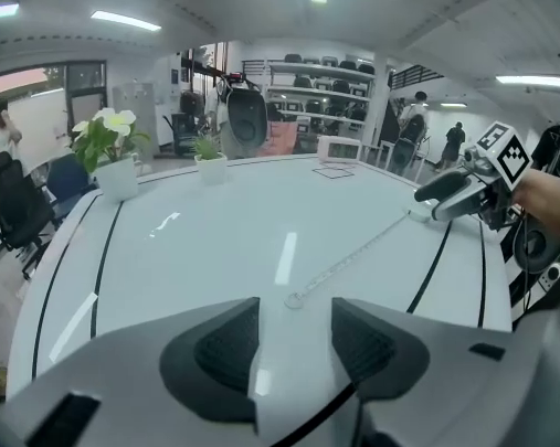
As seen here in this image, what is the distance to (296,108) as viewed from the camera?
2.695m

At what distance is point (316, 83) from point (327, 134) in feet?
3.249

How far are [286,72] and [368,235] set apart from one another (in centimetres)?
369.9

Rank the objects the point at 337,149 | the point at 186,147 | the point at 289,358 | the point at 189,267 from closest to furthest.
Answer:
1. the point at 289,358
2. the point at 189,267
3. the point at 337,149
4. the point at 186,147

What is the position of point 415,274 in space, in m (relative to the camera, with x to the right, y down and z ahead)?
(0.146, 0.057, 0.144)

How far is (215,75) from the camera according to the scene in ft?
17.677

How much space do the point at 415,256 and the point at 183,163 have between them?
377.9 centimetres

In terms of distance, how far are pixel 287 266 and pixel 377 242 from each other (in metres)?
0.119

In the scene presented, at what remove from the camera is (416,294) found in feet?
0.407

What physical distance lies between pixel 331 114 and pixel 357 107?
0.512 m

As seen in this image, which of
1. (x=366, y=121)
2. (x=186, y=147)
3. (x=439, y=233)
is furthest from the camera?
(x=366, y=121)

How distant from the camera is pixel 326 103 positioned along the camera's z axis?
2.585m

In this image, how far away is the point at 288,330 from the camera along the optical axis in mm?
107

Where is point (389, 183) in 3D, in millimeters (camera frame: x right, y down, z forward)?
(289, -106, 382)

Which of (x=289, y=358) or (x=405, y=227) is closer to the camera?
(x=289, y=358)

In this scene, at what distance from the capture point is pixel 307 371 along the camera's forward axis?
0.084 metres

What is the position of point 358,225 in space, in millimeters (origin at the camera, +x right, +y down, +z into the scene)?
(109, 3, 218)

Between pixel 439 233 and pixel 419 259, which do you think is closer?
pixel 419 259

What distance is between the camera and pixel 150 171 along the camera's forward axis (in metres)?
1.441

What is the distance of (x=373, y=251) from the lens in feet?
0.576

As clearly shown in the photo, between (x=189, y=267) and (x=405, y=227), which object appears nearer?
(x=189, y=267)

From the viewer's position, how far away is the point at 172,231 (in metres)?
0.189

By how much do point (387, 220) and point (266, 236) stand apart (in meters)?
0.190
